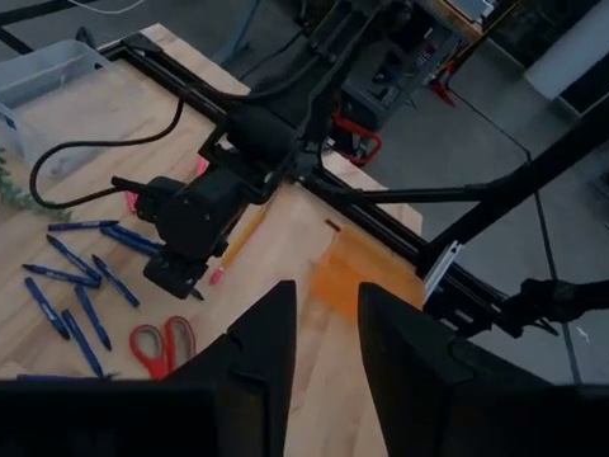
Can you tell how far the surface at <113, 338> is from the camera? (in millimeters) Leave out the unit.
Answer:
475
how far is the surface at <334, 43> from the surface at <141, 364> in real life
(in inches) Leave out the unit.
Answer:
16.6
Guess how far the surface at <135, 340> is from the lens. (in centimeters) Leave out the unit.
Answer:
48.5
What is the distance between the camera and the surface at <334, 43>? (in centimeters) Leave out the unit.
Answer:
43.4
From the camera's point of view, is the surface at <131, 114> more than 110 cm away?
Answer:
nope
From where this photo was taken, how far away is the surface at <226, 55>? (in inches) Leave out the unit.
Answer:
103.1
